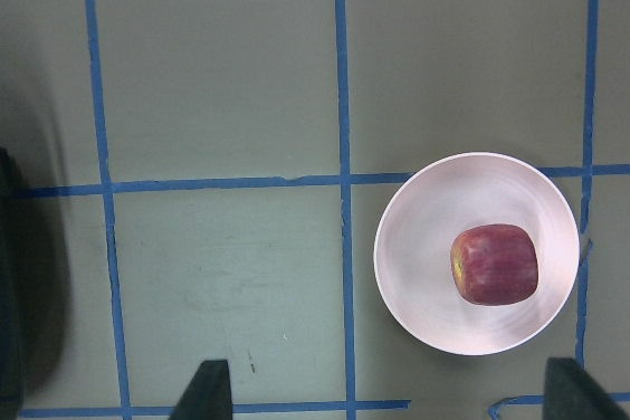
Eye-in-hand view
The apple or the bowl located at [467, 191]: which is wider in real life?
the bowl
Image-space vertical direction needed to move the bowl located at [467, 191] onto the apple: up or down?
down
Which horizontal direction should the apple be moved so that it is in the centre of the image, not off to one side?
left
